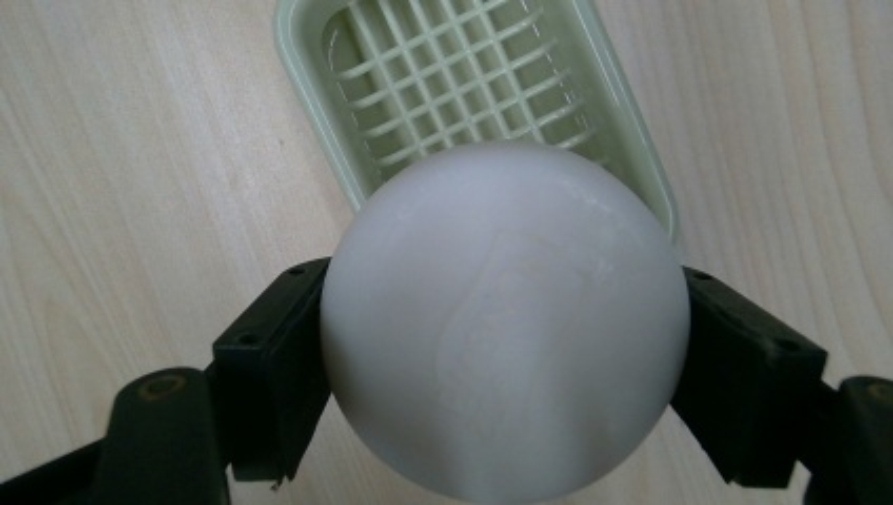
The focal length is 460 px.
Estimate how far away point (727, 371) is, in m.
0.072
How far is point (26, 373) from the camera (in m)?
0.171
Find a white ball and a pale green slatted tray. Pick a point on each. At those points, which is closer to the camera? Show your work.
White ball: at (506, 297), depth ≈ 6.8 cm
Pale green slatted tray: at (426, 76), depth ≈ 14.5 cm
Compare the depths: 6.8 < 14.5
Closer: white ball
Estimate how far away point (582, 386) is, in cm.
7.0
